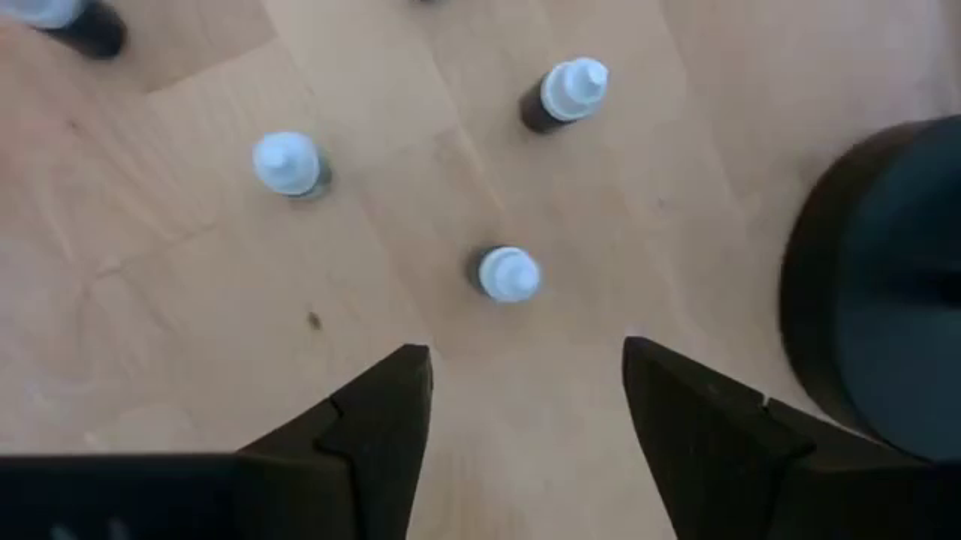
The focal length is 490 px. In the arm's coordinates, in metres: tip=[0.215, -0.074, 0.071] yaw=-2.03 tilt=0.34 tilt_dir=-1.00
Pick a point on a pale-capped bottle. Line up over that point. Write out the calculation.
Pale-capped bottle: pixel (511, 276)
Going straight down, the gripper lands at: (478, 309)
Offset right in the picture ≈ 0.005 m
Offset up in the picture ≈ 0.015 m
Picture right, in the arm's axes = (cos(yaw), sin(yaw)) = (cos(-2.03), sin(-2.03)) = (-0.443, -0.896)
Picture up, in the arm's axes = (-sin(yaw), cos(yaw)) = (0.896, -0.443)
Move = offset right × picture right + offset up × picture up = 0.005 × (-0.443, -0.896) + 0.015 × (0.896, -0.443) = (0.011, -0.011) m
New position = tip + move = (0.215, -0.074) + (0.011, -0.011) = (0.226, -0.085) m
Distance to move = √(0.011² + (-0.011)²) = 0.016 m
Already lined up (within 0.02 m)? 0.016 < 0.02, so yes
